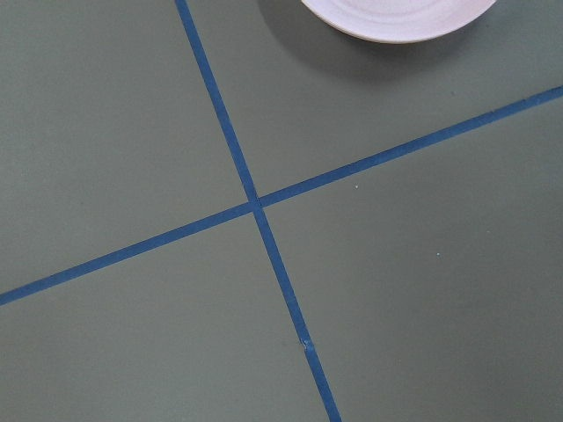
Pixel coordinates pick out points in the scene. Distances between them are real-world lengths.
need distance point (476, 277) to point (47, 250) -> 396 mm
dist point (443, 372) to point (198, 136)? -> 311 mm
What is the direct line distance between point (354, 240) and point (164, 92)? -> 224 mm
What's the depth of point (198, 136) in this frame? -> 380 mm
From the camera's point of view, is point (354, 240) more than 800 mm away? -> no
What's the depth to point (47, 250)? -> 380 mm
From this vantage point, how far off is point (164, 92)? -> 382 mm
